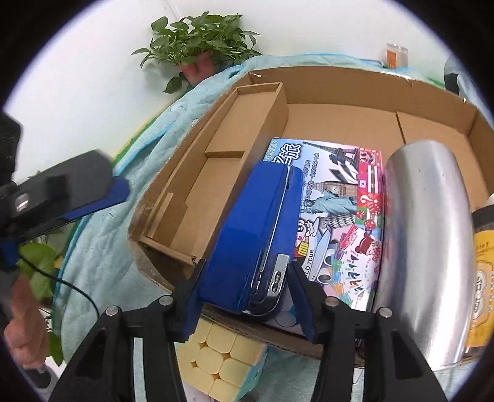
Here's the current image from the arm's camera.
**Question:** Tell me how wide the blue stapler is. Tell me briefly.
**Answer:** Just about 5.2 cm.

**Question:** Give me the depth of the cardboard box at 366,109. Tell me briefly.
**Answer:** Roughly 26.8 cm.

**Question:** How far into the scene is the blue stapler, counting from the camera? Tell me briefly.
**Answer:** That's 10.5 cm.

